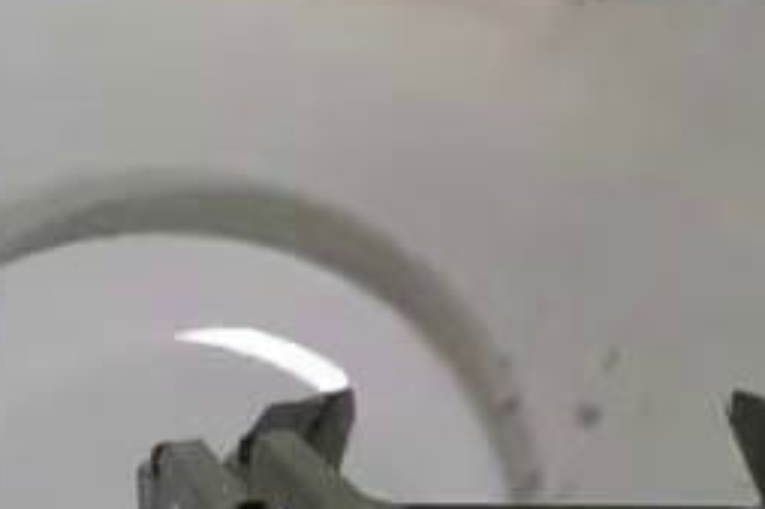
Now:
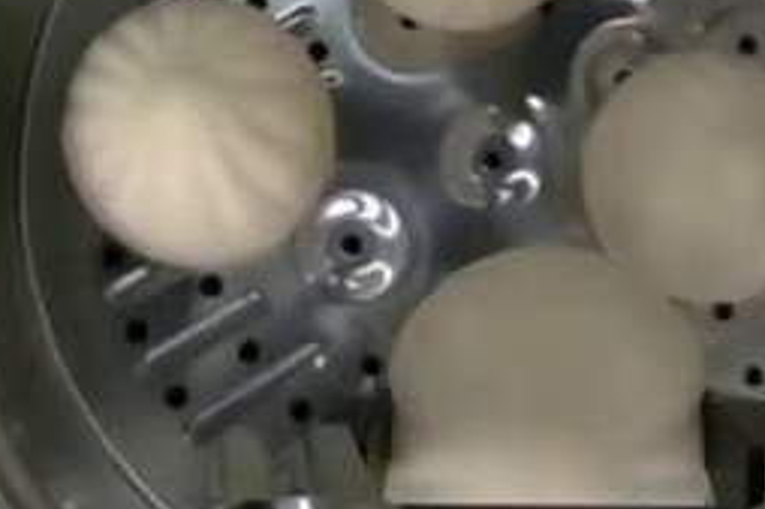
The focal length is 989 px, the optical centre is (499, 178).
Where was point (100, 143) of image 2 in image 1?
out of view
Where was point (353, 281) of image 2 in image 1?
out of view
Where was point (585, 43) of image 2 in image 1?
out of view
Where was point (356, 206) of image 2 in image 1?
out of view
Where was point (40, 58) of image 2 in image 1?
out of view
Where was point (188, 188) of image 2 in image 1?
out of view
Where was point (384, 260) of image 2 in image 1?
out of view
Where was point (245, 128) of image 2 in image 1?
out of view
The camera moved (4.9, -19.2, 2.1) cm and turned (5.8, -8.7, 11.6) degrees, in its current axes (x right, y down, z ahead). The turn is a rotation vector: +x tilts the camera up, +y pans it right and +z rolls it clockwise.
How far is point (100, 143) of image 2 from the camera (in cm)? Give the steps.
Same point in image 1: out of view, so can't triangulate
Depth ≈ 25.4 cm
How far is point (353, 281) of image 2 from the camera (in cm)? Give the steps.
Same point in image 1: out of view, so can't triangulate
Depth ≈ 30.1 cm
